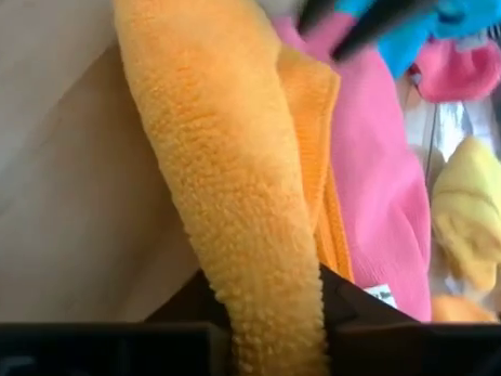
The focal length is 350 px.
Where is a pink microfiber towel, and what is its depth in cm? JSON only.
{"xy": [462, 74], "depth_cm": 29.7}
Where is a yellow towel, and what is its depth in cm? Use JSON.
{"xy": [484, 208], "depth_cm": 26.7}
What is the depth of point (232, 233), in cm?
7.1
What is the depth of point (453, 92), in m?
0.301
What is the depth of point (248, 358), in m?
0.064
